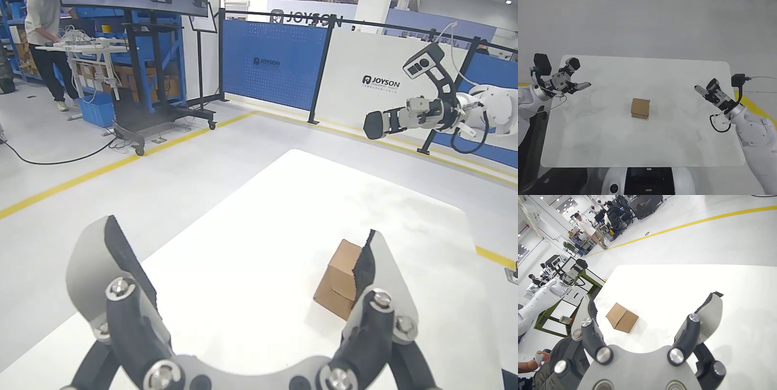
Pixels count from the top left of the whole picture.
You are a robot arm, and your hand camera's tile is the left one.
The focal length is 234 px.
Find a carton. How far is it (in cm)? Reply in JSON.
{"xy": [337, 278], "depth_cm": 34.1}
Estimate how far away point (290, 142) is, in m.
2.553
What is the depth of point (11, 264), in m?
1.057
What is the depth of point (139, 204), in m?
1.495
